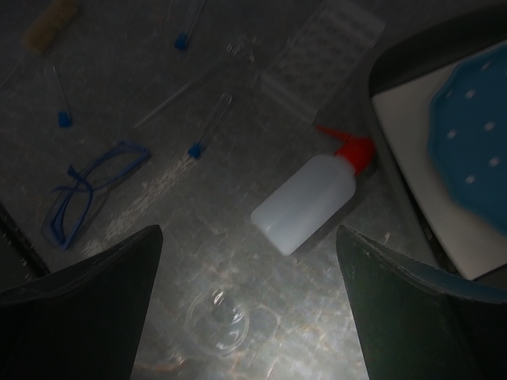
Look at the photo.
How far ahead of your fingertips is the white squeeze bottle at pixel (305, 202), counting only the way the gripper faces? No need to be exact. About 0.11 metres.
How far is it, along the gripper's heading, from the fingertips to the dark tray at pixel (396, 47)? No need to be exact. About 0.23 metres.
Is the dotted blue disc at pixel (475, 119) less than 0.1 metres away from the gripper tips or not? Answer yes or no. No.
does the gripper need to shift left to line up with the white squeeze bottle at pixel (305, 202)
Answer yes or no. No.
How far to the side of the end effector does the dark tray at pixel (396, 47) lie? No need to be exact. Right 0.15 metres.
